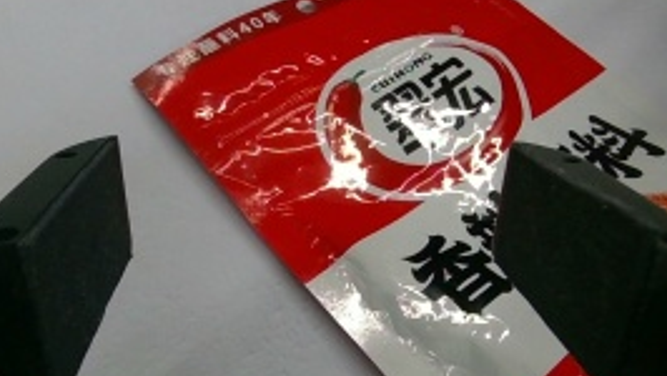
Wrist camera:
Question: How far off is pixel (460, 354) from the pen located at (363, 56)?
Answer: No pen in view, so I can't say.

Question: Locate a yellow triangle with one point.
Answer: There isn't a yellow triangle in this view.

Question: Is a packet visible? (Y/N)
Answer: Y

